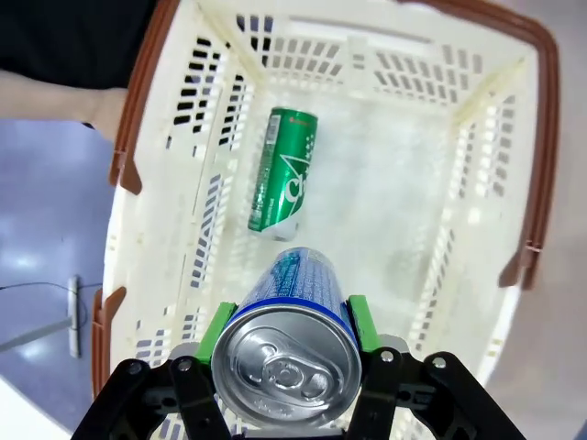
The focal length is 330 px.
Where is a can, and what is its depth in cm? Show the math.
Pixel: (290, 135)
Endpoints: (270, 237), (295, 110)
Size in the image = √((295 - 270)² + (237 - 110)²) = 129 px
Actual size ≈ 12.8 cm
Depth = focal length × actual size / size in the image = 330 × 12.8 / 129 = 32.7 cm
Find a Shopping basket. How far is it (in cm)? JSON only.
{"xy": [431, 93], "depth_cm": 28.0}
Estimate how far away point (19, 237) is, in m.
1.58
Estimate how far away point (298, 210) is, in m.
0.34
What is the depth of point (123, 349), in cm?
22.0
